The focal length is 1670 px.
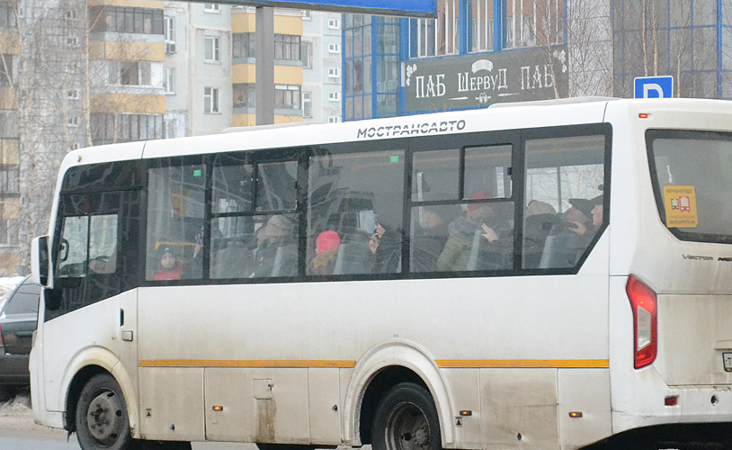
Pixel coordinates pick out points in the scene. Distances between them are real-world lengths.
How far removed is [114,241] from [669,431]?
5975mm

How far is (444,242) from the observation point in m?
12.4

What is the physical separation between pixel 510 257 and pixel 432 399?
50.1 inches

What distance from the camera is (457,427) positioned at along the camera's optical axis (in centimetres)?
1206

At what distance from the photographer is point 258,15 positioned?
25752 millimetres

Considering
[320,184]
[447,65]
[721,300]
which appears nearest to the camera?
[721,300]

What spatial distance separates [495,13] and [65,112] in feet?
59.5

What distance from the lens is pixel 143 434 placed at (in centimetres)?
1462

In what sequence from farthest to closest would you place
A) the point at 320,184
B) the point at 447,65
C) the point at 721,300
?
the point at 447,65 > the point at 320,184 > the point at 721,300

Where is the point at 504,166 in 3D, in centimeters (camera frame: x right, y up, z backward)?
(100, 43, -1207)

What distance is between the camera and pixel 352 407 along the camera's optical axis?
12.9m

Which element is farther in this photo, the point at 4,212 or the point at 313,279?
the point at 4,212

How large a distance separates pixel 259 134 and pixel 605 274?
389 centimetres

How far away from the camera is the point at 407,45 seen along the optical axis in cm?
7128

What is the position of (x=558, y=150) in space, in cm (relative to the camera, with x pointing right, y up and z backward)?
(136, 52, -1173)

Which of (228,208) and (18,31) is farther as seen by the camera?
(18,31)

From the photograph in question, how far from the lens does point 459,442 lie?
39.6 ft

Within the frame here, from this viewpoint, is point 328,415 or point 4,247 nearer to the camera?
point 328,415

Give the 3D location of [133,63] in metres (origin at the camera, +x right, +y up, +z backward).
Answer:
(-10.86, 7.54, -78.58)

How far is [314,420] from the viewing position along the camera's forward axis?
13171mm

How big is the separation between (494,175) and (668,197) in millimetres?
1432

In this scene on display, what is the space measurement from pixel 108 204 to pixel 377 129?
333 cm

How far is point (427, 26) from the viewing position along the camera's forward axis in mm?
69817
